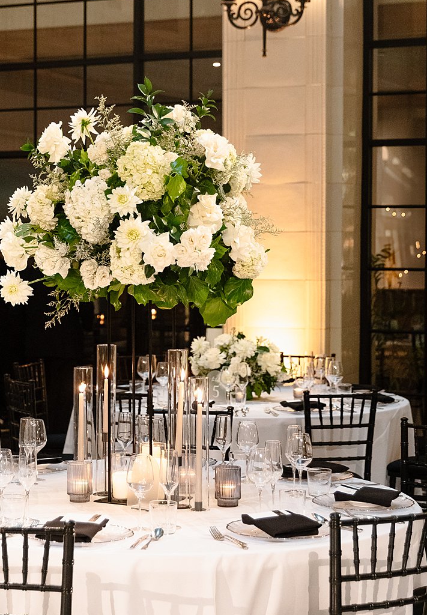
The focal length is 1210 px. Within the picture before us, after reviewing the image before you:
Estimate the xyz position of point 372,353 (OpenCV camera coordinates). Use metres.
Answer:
(1.23, 0.36, 9.54)

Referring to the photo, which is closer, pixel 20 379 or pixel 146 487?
pixel 146 487

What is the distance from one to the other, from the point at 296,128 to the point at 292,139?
0.08 metres

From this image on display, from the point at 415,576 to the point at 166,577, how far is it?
3.20ft

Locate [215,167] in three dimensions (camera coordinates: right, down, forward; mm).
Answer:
(8, -476, 4138)

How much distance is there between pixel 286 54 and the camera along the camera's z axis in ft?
29.7

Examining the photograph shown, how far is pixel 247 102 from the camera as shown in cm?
913

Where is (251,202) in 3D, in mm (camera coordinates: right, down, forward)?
(287, -791, 9124)

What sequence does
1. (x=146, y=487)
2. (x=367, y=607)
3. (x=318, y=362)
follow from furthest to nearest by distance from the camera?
(x=318, y=362) → (x=146, y=487) → (x=367, y=607)

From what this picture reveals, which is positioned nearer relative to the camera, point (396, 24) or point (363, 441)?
point (363, 441)

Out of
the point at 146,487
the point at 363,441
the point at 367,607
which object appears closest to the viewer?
the point at 367,607

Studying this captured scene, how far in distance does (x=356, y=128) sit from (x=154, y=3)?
2056mm

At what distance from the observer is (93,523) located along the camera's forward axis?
12.9 ft

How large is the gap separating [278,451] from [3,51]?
7.10 m

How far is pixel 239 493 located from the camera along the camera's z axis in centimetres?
442

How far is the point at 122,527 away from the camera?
4025 mm

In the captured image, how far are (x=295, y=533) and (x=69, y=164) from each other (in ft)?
4.82

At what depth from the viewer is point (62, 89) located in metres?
10.4

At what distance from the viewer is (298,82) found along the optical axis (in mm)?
9007

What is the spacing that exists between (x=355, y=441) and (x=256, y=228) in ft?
9.84

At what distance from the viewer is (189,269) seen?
415 centimetres

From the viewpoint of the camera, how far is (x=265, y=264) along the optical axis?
4163mm

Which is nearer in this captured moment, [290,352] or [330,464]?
[330,464]
